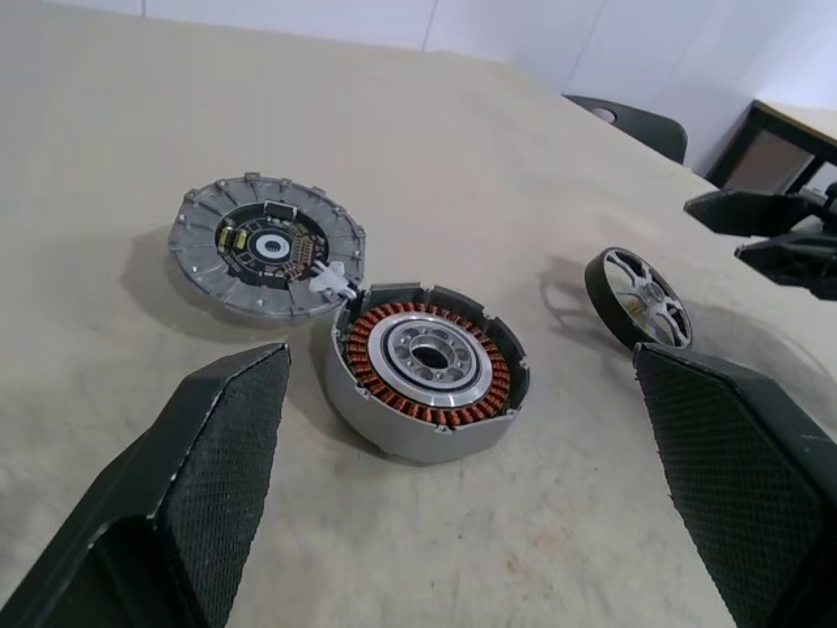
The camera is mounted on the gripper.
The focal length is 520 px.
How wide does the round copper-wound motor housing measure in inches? 3.2 in.
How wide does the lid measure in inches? 3.3 in.
